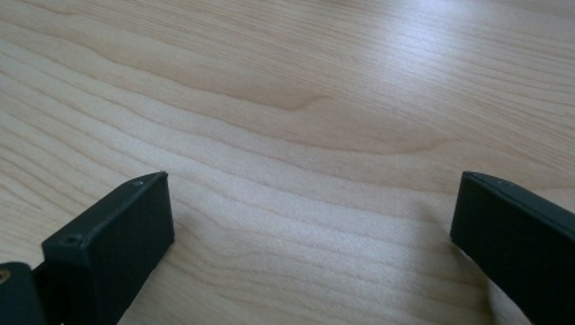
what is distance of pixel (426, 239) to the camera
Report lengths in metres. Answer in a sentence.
Its depth is about 0.10 m.
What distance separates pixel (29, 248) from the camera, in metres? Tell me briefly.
About 0.09 m from the camera.
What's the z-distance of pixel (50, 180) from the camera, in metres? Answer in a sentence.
That's 0.10 m.
